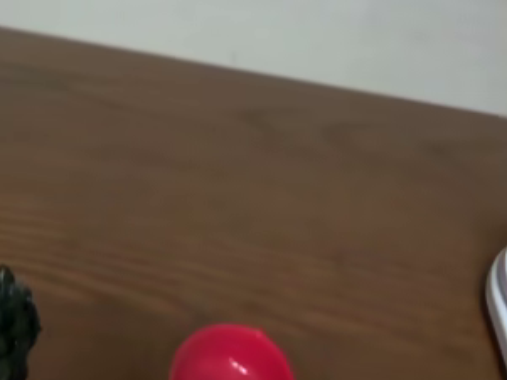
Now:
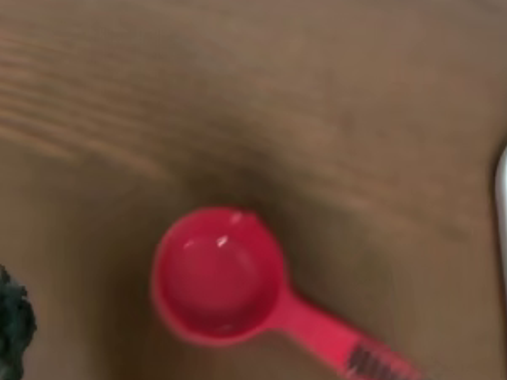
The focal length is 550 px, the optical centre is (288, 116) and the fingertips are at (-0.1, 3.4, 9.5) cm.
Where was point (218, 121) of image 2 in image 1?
[222, 264]
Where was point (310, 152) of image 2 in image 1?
[309, 286]
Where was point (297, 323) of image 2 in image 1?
out of view
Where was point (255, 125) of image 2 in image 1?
[256, 265]
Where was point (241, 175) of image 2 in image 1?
[247, 309]
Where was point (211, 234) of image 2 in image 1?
[221, 352]
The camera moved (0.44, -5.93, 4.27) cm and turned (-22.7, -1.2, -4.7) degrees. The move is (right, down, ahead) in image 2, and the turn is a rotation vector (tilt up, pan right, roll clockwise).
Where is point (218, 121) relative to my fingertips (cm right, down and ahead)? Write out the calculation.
Same point in image 1: (222, 264)
Lens distortion: small
Without the rotation = (222, 264) rotated by (22.7, 1.2, 4.7) degrees = (233, 37)
Shift in y = 37 - 121 = -84 px
Pixels from centre = 37 - 116 = -79 px
Depth = (focal length * move down - pixels from centre * move ahead) / shift = (550 * (-5.93) - (-79) * 4.27) / (-84) = (-3261.5 - (-337.33)) / (-84) = -2924.17 / (-84) = 34.8 cm
Right of the camera = (x - centre x) * depth / focal length = (218 - 288) * 34.8 / 550 = -4.4 cm
Down from the camera = (y - centre y) * depth / focal length = (121 - 116) * 34.8 / 550 = 0.3 cm
From the fingertips = (right, down, depth) - fingertips = (-4.4, 0.3, 34.8) - (-0.1, 3.4, 9.5) = (-4.3, -3.1, 25.3) cm
Between the fingers? no
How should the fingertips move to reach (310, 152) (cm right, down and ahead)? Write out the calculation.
Same point in image 1: (309, 286)
Lens distortion: small
Without the rotation = (309, 286) rotated by (22.7, 1.2, 4.7) degrees = (315, 65)
Shift in y = 65 - 152 = -87 px
Pixels from centre = 65 - 116 = -51 px
Depth = (focal length * move down - pixels from centre * move ahead) / shift = (550 * (-5.93) - (-51) * 4.27) / (-87) = (-3261.5 - (-217.77)) / (-87) = -3043.73 / (-87) = 35.0 cm
Right of the camera = (x - centre x) * depth / focal length = (310 - 288) * 35.0 / 550 = 1.4 cm
Down from the camera = (y - centre y) * depth / focal length = (152 - 116) * 35.0 / 550 = 2.3 cm
From the fingertips = (right, down, depth) - fingertips = (1.4, 2.3, 35.0) - (-0.1, 3.4, 9.5) = (1.5, -1.1, 25.5) cm
Between the fingers? no
